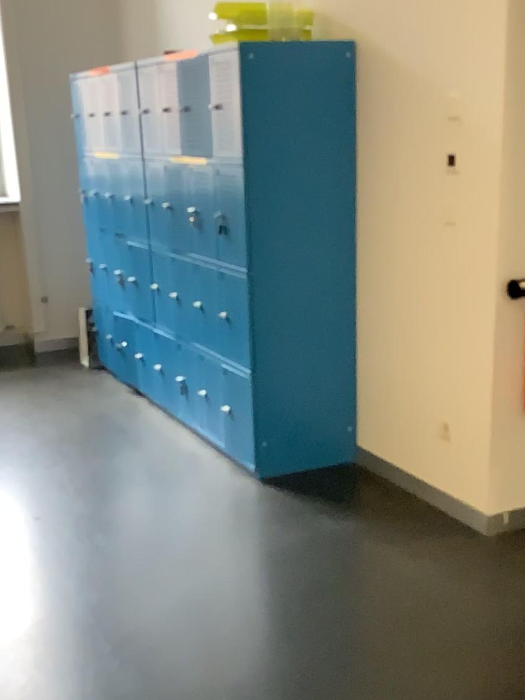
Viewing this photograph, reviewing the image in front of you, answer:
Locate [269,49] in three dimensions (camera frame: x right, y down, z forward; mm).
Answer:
(28, -1164, 3933)

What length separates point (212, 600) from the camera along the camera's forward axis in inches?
124

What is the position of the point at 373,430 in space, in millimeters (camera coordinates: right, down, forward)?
(483, 353, 4291)

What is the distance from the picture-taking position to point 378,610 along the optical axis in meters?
3.06

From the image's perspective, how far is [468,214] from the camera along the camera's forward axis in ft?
11.3

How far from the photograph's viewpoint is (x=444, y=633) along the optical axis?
9.51ft

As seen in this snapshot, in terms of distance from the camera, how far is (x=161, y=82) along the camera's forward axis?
4.74 metres

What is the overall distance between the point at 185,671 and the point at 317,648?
0.40 metres

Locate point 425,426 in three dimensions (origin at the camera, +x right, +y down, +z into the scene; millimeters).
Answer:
(642, 301, 3885)

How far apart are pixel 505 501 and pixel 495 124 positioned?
52.8 inches

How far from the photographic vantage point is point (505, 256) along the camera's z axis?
11.2 feet

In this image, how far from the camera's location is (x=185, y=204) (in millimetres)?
4431

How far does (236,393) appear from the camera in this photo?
4.26 m

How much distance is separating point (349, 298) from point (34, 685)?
2.21 m

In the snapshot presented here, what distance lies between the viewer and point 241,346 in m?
4.13
